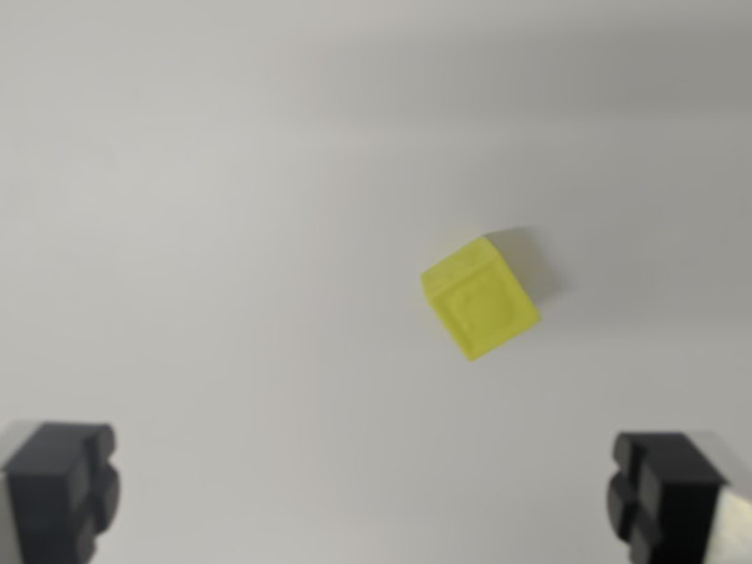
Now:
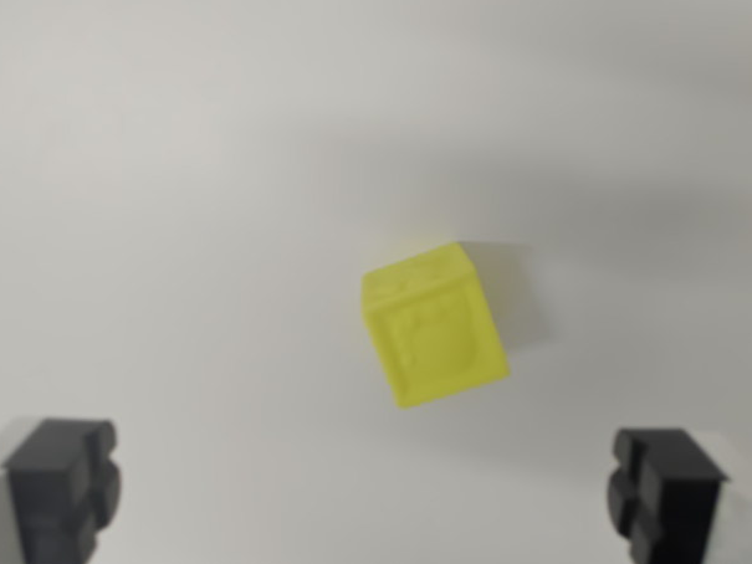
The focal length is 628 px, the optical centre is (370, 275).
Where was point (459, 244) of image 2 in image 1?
[484, 236]
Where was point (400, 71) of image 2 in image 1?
[415, 126]
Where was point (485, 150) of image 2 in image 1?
[488, 166]
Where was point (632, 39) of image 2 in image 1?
[574, 64]
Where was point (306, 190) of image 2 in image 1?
[367, 224]
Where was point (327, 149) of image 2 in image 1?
[376, 192]
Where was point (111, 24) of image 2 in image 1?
[211, 143]
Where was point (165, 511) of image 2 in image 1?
[316, 477]
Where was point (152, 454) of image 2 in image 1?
[297, 437]
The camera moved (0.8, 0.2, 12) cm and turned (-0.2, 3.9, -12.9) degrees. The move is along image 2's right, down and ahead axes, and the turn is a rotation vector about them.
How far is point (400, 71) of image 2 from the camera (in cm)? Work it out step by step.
Match in image 1: (415, 126)
Lens distortion: small
Without the rotation = (415, 126) rotated by (0.2, -3.9, 12.9) degrees = (405, 133)
Disparity in y = 133 - 71 = 62 px
Pixels from centre = 133 - 275 = -142 px
Depth = (focal length * move down - pixels from centre * move ahead) / disparity = (628 * 0.2 - (-142) * 12) / 62 = (125.6 - (-1704)) / 62 = 1829.6 / 62 = 29.5 cm
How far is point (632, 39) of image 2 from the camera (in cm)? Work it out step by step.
Match in image 1: (574, 64)
Lens distortion: small
Without the rotation = (574, 64) rotated by (0.2, -3.9, 12.9) degrees = (569, 111)
Disparity in y = 111 - 39 = 72 px
Pixels from centre = 111 - 275 = -164 px
Depth = (focal length * move down - pixels from centre * move ahead) / disparity = (628 * 0.2 - (-164) * 12) / 72 = (125.6 - (-1968)) / 72 = 2093.6 / 72 = 29.1 cm
